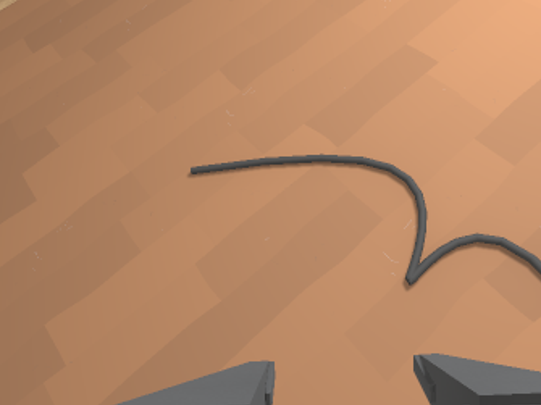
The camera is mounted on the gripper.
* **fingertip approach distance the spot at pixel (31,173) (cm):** 32
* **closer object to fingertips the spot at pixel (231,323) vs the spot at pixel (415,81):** spot at pixel (231,323)
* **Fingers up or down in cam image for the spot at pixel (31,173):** up
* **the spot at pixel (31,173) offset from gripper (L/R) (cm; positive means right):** -27
